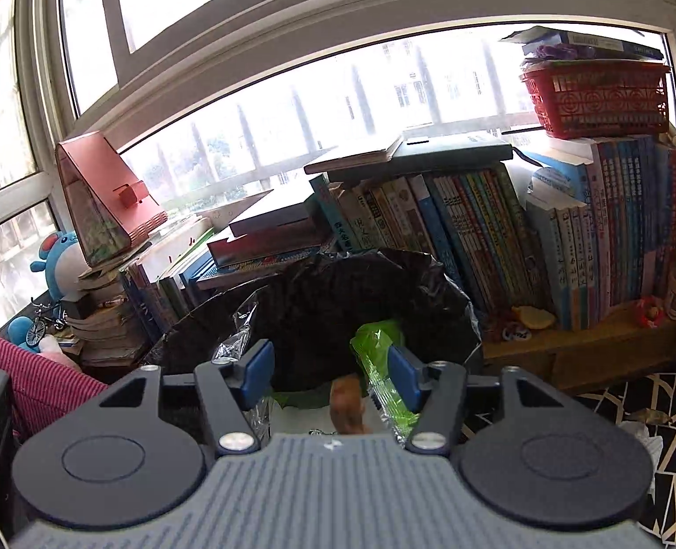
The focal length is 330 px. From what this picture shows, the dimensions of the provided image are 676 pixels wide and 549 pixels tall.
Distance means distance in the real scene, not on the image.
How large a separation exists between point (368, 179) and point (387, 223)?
0.189ft

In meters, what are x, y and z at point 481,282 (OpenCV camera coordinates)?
(0.183, 0.011, 0.394)

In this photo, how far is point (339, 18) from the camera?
0.366m

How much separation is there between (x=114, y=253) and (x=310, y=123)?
0.426 m

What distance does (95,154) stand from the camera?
0.443 meters

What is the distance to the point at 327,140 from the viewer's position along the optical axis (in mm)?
563

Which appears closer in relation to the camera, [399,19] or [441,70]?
[399,19]

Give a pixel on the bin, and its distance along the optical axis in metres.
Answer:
(320, 304), 0.326 metres

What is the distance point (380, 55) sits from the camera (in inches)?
18.39

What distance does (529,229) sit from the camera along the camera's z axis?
344 millimetres

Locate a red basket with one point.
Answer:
[599, 101]

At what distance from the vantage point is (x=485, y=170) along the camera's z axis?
329mm

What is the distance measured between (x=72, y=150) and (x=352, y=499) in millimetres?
639

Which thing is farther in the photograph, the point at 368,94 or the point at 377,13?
the point at 368,94

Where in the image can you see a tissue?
(643, 437)

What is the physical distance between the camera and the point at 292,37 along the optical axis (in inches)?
15.44

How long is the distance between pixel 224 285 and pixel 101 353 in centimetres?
30.1

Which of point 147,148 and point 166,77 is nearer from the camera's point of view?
point 166,77

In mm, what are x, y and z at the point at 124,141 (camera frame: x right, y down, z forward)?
(-438, -270, 530)

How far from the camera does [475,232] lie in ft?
1.208
